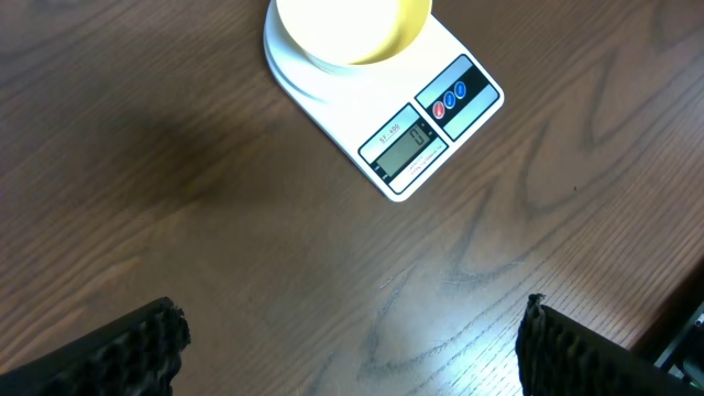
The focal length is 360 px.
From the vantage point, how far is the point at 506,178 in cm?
34.3

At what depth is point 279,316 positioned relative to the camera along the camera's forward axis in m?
0.316

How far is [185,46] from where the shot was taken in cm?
34.7

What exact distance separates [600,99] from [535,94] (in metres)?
0.068

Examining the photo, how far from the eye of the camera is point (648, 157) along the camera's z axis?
0.353m

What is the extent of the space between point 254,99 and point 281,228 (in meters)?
0.126

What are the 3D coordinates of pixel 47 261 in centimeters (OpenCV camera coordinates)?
(-27.2, 5.6, 31.3)

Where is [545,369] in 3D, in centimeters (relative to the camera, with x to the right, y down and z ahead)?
(4.7, 4.2, 8.7)

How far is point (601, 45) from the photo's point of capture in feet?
1.207

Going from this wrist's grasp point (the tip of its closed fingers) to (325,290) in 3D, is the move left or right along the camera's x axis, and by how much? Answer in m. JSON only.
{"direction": "left", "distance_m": 0.026}

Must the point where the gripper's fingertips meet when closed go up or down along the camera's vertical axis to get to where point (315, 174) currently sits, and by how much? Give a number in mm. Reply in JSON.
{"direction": "up", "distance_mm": 56}

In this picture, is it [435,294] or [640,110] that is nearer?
[435,294]

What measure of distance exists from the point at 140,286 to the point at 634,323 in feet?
1.485

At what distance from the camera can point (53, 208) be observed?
0.320 meters

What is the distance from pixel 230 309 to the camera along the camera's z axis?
0.315m

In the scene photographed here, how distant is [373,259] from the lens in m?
0.327

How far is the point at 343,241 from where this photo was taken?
32.8cm

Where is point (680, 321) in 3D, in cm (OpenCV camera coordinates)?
(30.3, 11.5, 33.0)

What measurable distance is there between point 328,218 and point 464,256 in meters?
0.131

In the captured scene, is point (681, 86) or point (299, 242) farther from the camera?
point (681, 86)

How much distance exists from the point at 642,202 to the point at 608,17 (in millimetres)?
198

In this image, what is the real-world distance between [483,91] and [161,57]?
311mm

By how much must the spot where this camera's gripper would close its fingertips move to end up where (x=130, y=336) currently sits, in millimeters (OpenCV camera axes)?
(-47, -4, -19)

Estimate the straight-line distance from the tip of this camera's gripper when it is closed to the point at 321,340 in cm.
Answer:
24.0

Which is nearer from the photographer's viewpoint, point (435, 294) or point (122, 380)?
point (122, 380)

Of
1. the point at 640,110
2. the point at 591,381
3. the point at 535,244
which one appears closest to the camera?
the point at 591,381

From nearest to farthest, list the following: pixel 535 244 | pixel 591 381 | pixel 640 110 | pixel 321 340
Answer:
pixel 591 381, pixel 321 340, pixel 535 244, pixel 640 110
